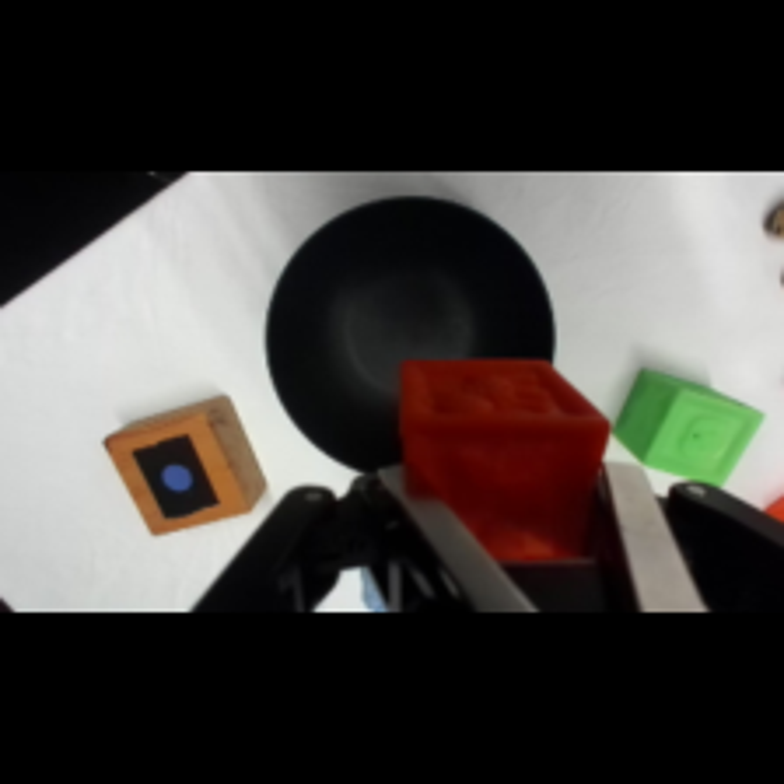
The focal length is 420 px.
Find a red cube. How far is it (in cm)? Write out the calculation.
Pixel: (502, 453)
Endpoints: (404, 462), (600, 462)
Span in pixels = 600 − 404 = 196 px
Physical span ≈ 5.0 cm
Depth = focal length × physical span ÷ span in pixels = 420 × 5.0 ÷ 196 = 10.7 cm
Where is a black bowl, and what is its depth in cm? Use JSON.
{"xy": [376, 316], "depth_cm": 31.0}
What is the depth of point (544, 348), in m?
0.252
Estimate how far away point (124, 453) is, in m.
0.316
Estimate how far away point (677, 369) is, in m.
0.309
